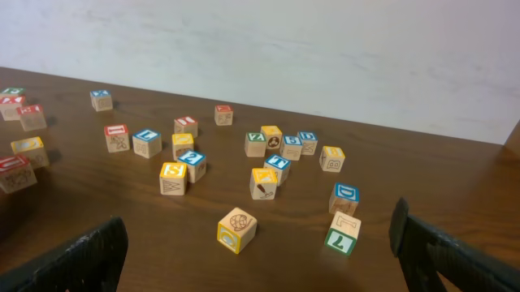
> Ignore everything else; how wide is the skewed yellow cube seen at (172, 178)?
~3 centimeters
> What's the z-distance of the skewed yellow cube seen at (172, 178) from the camera?
~32 centimeters
